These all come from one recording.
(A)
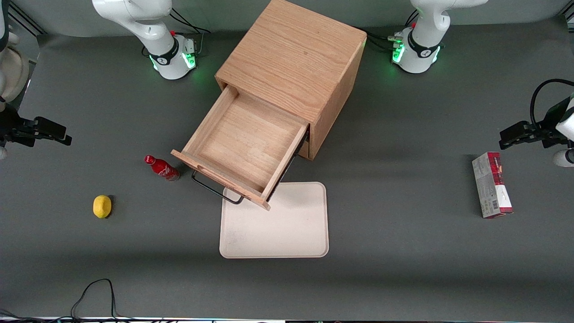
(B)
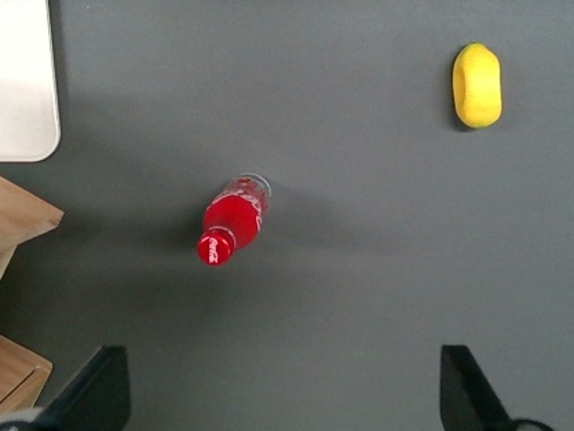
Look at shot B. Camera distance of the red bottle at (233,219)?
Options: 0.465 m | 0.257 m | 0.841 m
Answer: 0.465 m
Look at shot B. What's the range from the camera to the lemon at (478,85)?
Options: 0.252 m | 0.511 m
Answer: 0.511 m
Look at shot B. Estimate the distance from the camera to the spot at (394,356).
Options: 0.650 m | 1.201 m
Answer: 0.650 m
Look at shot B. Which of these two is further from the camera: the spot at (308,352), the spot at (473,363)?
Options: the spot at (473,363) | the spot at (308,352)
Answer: the spot at (308,352)
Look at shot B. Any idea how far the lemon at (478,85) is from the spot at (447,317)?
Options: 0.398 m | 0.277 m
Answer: 0.277 m
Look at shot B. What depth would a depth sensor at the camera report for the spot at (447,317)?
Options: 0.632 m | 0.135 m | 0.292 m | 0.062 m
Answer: 0.632 m
